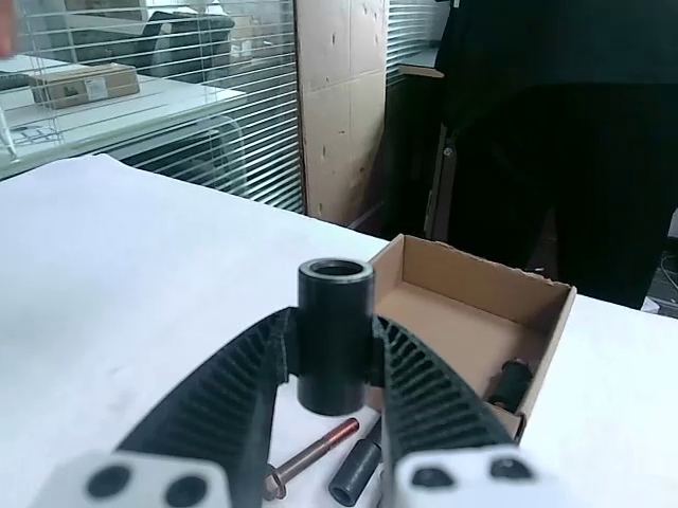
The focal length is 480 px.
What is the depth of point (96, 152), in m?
0.739
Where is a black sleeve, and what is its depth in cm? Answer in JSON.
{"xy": [333, 316], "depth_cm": 12.0}
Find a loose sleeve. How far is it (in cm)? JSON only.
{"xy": [355, 472], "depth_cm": 27.4}
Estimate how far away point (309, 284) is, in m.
0.120
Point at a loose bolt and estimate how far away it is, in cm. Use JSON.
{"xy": [314, 453], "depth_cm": 29.2}
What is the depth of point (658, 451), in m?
0.307
